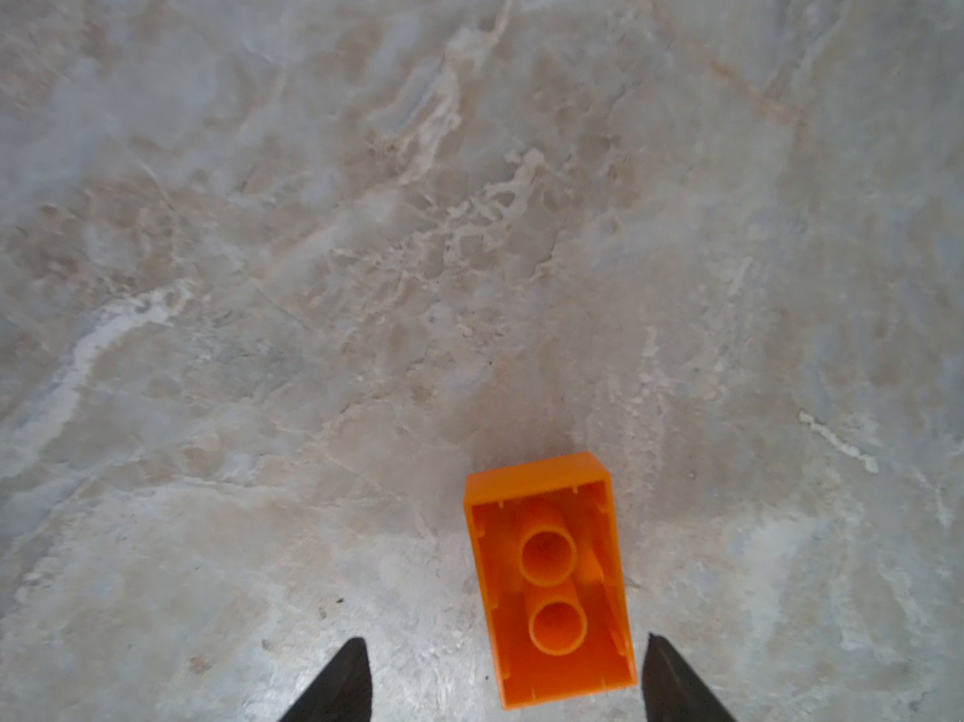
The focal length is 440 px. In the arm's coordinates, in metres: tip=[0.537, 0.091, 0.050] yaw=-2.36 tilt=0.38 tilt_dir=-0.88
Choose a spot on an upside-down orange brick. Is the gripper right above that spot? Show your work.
Upside-down orange brick: at (548, 582)
Spot straight below the gripper: (500, 632)
Error right in the image ≈ 0.011 m
Error up in the image ≈ 0.012 m
Image right, in the arm's axes = (cos(yaw), sin(yaw)) = (cos(-2.36), sin(-2.36)) = (-0.710, -0.704)
Image up, in the arm's axes = (-sin(yaw), cos(yaw)) = (0.704, -0.710)
Move = error right * image right + error up * image up = 0.011 * (-0.710, -0.704) + 0.012 * (0.704, -0.710) = (0.001, -0.016) m
New position = tip + move = (0.537, 0.091) + (0.001, -0.016) = (0.538, 0.075) m
Length of the move = sqrt(0.001^2 + (-0.016)^2) = 0.016 m
Lined up (within 0.02 m)? 0.016 < 0.02, so yes
